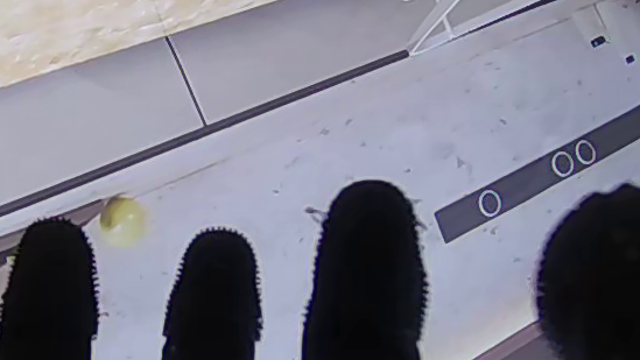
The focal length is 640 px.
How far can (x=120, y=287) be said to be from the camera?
0.519 m

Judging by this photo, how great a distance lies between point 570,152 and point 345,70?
0.334m

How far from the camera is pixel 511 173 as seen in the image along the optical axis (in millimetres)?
807

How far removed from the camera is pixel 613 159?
906mm

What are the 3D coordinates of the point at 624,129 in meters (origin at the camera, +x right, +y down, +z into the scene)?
(0.371, -0.059, 0.927)

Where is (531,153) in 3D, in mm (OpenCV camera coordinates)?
(236, -28, 830)

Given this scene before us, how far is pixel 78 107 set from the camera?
1.708 ft

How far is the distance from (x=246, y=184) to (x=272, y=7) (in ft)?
0.591

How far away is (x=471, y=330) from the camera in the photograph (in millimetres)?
742

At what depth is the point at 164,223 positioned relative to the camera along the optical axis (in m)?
0.555

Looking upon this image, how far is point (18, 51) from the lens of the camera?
1.401 ft

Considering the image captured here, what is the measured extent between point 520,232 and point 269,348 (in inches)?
13.70

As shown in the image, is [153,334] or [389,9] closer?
[153,334]

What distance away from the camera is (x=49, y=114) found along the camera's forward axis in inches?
19.86

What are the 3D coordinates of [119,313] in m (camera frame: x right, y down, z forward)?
(-0.169, 0.114, 0.515)

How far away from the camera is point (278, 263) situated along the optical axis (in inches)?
24.19

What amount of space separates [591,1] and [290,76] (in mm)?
480

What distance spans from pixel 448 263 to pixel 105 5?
1.532ft

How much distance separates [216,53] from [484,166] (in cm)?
34.5
